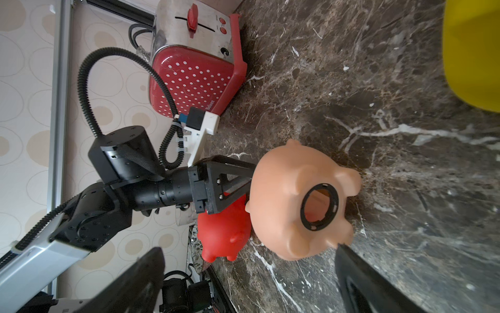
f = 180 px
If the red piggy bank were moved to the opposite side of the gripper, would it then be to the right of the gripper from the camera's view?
Yes
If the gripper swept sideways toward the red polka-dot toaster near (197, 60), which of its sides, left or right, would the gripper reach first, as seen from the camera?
Right
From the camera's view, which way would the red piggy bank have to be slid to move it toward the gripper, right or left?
Right
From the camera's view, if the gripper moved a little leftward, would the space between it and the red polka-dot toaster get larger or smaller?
Smaller
